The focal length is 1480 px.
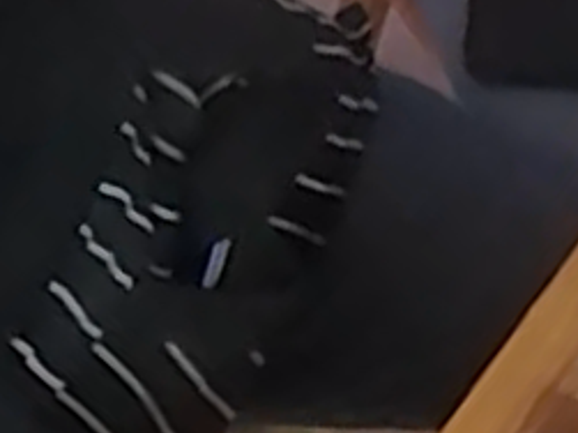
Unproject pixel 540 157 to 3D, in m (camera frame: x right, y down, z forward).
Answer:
(0.115, -0.027, 0.673)

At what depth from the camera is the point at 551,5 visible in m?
0.813

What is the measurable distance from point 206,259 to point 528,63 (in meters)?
0.301

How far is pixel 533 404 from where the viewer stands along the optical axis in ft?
1.393

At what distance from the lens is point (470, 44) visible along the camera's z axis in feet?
2.674

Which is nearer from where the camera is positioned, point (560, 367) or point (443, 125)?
point (560, 367)

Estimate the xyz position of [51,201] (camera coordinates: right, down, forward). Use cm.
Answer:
(-7.5, -0.5, 47.4)

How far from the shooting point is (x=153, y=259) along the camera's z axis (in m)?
0.579

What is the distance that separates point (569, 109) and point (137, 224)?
296 millimetres

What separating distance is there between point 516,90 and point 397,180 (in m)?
0.179

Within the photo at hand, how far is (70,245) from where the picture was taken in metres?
0.506

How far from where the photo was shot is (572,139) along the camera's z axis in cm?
71.4

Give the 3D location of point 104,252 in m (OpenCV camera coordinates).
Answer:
(-0.065, 0.013, 0.527)

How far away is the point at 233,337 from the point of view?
0.571m

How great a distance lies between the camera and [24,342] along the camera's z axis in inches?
19.68

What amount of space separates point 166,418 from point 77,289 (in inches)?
3.17

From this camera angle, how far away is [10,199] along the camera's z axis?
0.444 m

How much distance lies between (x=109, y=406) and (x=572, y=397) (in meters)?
0.214

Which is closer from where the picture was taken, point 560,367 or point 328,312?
point 560,367

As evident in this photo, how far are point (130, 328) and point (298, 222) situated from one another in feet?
0.308
